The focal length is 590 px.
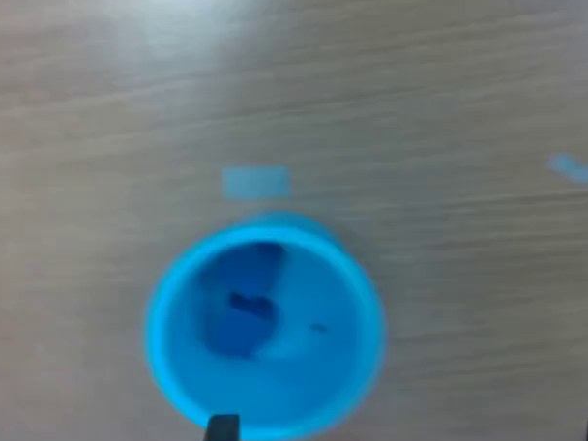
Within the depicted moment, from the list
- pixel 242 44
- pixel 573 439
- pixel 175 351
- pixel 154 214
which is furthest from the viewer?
pixel 573 439

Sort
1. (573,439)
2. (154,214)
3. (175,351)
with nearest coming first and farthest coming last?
(175,351) → (154,214) → (573,439)

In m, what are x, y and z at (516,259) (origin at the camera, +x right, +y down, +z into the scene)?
(0.117, 0.021, 0.315)

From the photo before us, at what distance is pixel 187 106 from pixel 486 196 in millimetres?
160

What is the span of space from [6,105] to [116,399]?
0.565 feet

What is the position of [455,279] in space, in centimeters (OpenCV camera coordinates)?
(8.6, 3.2, 31.9)

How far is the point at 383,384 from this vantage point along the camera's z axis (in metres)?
0.335

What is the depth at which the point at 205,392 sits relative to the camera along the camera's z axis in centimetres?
27.5

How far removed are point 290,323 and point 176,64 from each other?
5.80 inches

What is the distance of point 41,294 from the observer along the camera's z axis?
32.6 centimetres

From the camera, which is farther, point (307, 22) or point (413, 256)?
point (413, 256)

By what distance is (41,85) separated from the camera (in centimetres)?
29.8

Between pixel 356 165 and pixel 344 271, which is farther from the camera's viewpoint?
pixel 356 165

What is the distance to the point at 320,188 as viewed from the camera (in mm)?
308

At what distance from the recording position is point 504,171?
0.996 ft

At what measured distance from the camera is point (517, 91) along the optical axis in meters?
0.293

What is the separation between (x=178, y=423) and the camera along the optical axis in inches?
13.57

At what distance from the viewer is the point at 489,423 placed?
1.115 ft

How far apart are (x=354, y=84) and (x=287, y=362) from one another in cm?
14.9

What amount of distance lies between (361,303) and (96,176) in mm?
157

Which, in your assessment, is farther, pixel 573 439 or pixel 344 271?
pixel 573 439

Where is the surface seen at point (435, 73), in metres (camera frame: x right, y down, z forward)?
(0.069, -0.072, 0.292)
